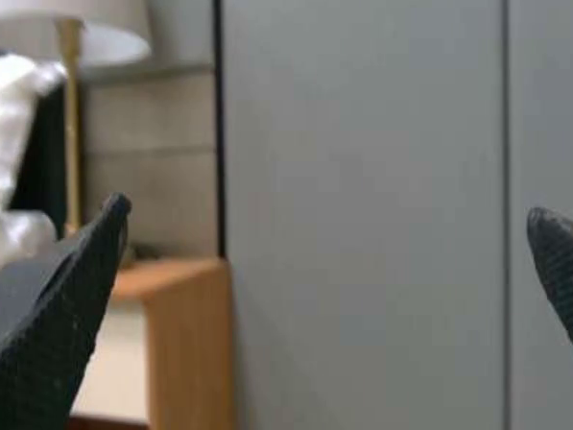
Estimate depth: the spot at pixel x=460, y=206.
(1) 2307mm
(2) 484mm
(3) 1371mm
(4) 815mm
4
Estimate depth: the spot at pixel x=152, y=179.
(1) 2536mm
(2) 1606mm
(3) 1016mm
3
Estimate depth: the spot at pixel x=436, y=105.
(1) 2065mm
(2) 821mm
(3) 517mm
(4) 1302mm
2
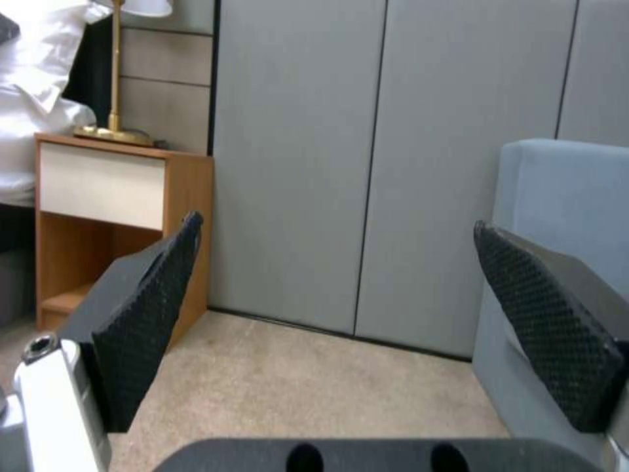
Estimate depth: the spot at pixel x=204, y=419.
(1) 3381mm
(2) 1162mm
(3) 1982mm
(4) 681mm
4
Estimate depth: the spot at pixel x=287, y=355.
(1) 2062mm
(2) 959mm
(3) 208mm
(4) 446mm
2
Estimate depth: the spot at pixel x=453, y=309.
(1) 1041mm
(2) 594mm
1
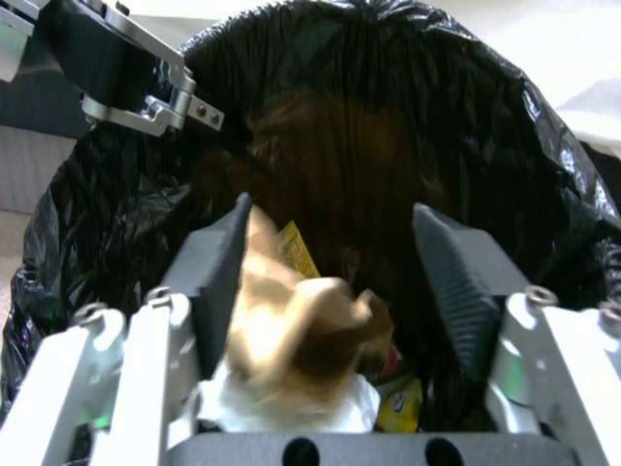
Estimate depth: the spot at pixel x=141, y=46.
(1) 329mm
(2) 156mm
2
Estimate depth: the spot at pixel x=297, y=46.
(1) 194mm
(2) 358mm
1
Estimate depth: the spot at pixel x=72, y=24.
(1) 148mm
(2) 338mm
(3) 98mm
(4) 224mm
1
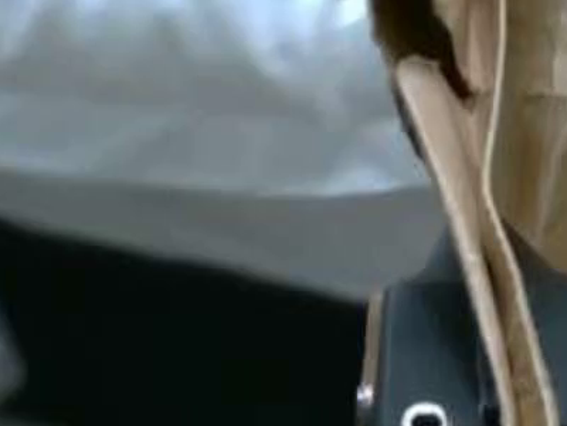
Estimate depth: the spot at pixel x=219, y=283.
(1) 547mm
(2) 284mm
1
Estimate depth: the spot at pixel x=196, y=300.
(1) 122mm
(2) 57mm
(3) 260mm
(4) 555mm
4
Estimate depth: the spot at pixel x=193, y=301.
(1) 556mm
(2) 314mm
(3) 178mm
1
